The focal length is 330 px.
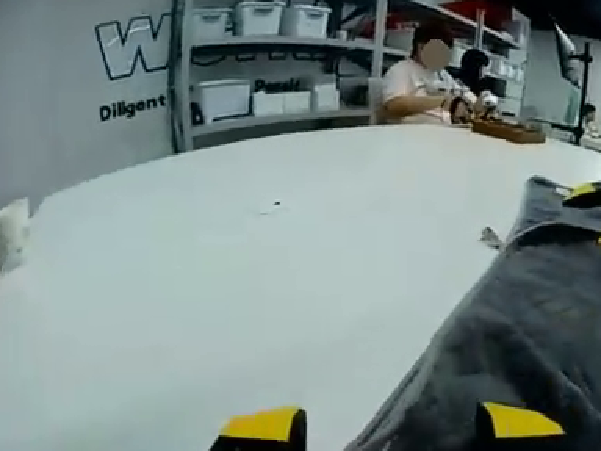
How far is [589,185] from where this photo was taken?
0.955ft

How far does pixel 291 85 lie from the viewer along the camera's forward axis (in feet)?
9.27

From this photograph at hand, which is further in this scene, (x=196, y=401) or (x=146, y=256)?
(x=146, y=256)

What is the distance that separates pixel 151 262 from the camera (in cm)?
35.0

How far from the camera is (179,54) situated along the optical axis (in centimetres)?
213.1

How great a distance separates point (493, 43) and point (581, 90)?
2547 mm

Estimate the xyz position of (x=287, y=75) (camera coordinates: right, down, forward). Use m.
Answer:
(-0.183, -1.335, 2.772)

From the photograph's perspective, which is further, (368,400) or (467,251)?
(467,251)

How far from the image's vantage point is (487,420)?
0.08 m

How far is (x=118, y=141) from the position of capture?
2222mm

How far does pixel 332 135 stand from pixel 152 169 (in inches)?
22.51

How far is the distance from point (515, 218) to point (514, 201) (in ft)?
0.28

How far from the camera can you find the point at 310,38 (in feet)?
6.83

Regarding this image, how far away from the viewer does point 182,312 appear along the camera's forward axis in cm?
26.5

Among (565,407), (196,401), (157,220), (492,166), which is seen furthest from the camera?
(492,166)

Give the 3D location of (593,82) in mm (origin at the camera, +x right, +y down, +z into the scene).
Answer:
(4376, -2557, 3338)

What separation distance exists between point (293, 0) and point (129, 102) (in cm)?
160.9
